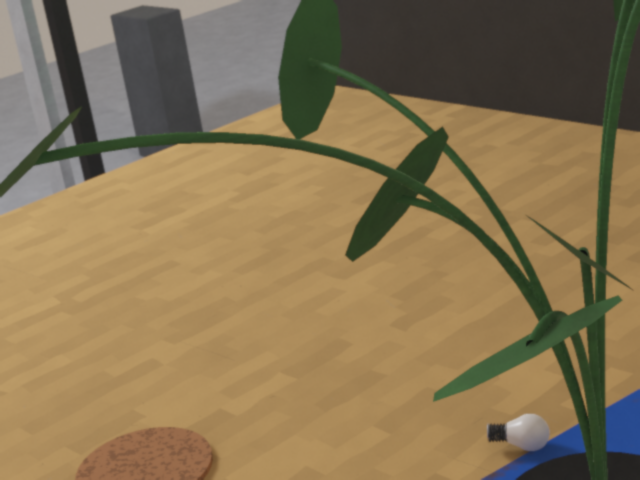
(1) Estimate the distance that separates the point at (484, 353) and the point at (202, 470). I need it in cm.
Solution: about 22.1 centimetres
(2) Let me know the depth of the point at (38, 438). I need it in cm.
Solution: about 82.5 centimetres
(3) i need the depth for the bulb at (521, 432)
I need it in cm.
Solution: about 71.7 centimetres
(4) farther from camera: the point at (611, 449) or the point at (484, 353)?
Solution: the point at (484, 353)
(5) How far is the point at (151, 110) from where the picture was taken (cm)?
Solution: about 379.2 centimetres
(6) which one is more distant the point at (93, 475) or the point at (291, 58)
Solution: the point at (93, 475)
(7) Need depth of the point at (202, 470) from the camera. I need it in cm.
Solution: about 75.2 centimetres
